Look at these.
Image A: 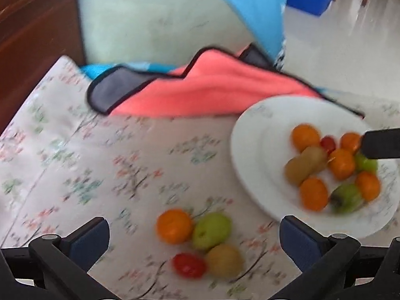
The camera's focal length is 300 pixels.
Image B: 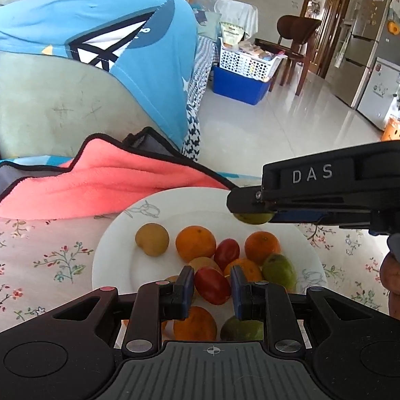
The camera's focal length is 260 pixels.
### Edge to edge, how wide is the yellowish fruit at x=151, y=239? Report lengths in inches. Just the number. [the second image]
1.1

